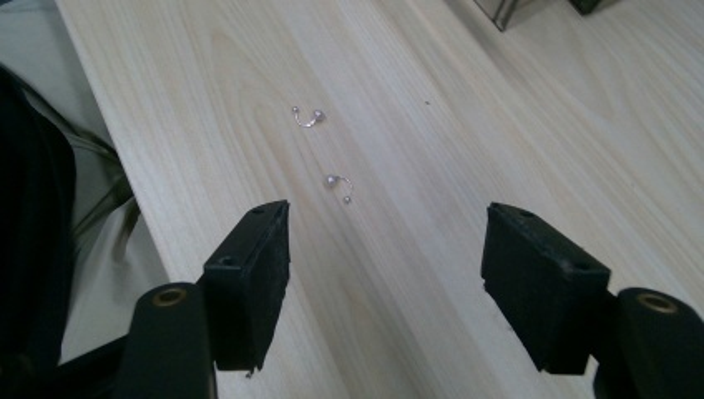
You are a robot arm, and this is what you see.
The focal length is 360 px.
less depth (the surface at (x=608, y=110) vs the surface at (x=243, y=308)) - The surface at (x=243, y=308)
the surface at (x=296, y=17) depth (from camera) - 203 mm
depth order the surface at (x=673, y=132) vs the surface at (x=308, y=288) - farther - The surface at (x=673, y=132)
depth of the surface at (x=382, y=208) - 174 mm
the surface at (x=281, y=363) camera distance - 152 mm
